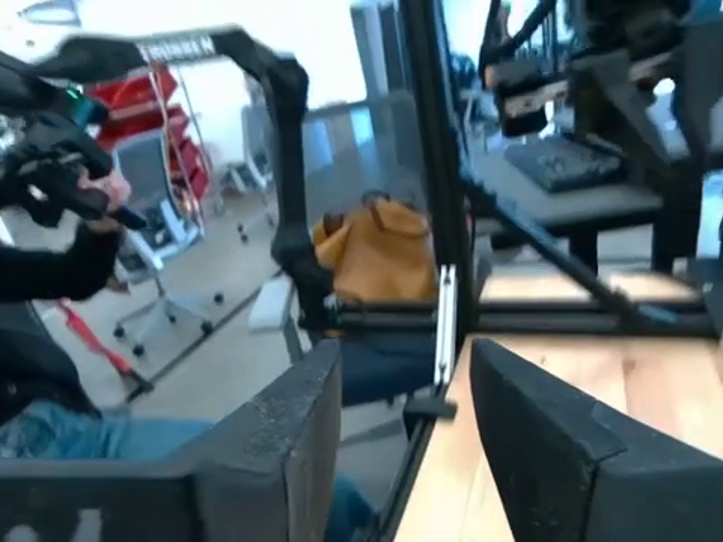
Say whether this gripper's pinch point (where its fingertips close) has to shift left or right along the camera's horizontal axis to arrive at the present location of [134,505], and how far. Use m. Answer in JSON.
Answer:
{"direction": "left", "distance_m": 0.028}

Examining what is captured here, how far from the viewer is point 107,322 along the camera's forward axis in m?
2.992

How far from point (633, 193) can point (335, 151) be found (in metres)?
0.828

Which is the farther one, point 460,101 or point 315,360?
point 460,101

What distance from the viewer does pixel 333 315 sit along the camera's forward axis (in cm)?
80.0

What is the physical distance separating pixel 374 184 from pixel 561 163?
554 millimetres

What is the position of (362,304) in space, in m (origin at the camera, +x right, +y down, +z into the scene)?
(0.002, 0.056, 0.810)

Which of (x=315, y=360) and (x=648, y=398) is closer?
(x=315, y=360)

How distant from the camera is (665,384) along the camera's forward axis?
52.5cm

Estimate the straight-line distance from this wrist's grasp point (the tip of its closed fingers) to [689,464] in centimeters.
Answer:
6.0

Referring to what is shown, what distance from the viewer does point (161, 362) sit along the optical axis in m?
2.525

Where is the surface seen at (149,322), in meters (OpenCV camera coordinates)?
(-1.261, 0.310, 2.906)

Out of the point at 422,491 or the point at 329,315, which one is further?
the point at 329,315

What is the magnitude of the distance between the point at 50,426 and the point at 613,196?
99.0 centimetres

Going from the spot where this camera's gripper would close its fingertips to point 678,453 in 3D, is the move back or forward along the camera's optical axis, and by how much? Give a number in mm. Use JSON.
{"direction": "back", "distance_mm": 50}

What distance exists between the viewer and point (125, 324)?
2926 mm

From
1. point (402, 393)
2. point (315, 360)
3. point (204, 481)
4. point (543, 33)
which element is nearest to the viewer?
point (204, 481)

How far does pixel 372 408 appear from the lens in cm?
171.5

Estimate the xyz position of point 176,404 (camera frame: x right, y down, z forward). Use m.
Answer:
(-0.816, 0.590, 2.154)

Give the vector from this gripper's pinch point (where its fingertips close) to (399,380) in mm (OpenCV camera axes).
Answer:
(79, 237, 1034)

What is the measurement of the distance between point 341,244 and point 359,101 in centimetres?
42.5

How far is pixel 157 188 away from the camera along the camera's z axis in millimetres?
2705

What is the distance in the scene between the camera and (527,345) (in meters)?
0.642

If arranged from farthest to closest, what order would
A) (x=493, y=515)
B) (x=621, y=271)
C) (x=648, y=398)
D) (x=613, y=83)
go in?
(x=621, y=271) > (x=648, y=398) > (x=493, y=515) > (x=613, y=83)

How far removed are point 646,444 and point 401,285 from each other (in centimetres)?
128.5

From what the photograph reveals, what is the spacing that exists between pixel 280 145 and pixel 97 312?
2980 millimetres

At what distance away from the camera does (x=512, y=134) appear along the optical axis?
343 millimetres
